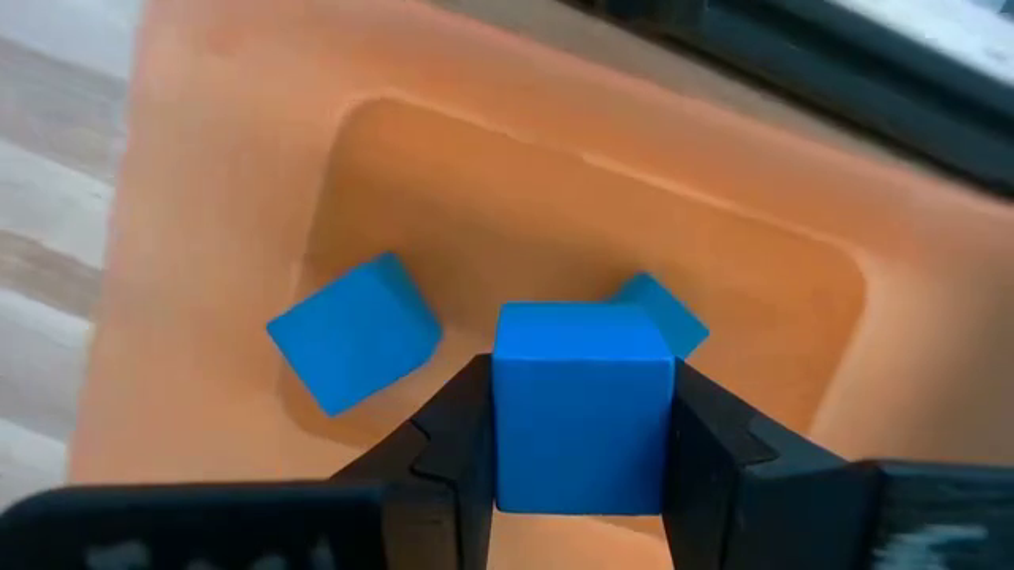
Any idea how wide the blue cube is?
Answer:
2.9 cm.
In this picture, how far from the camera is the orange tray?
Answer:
15.8 cm.
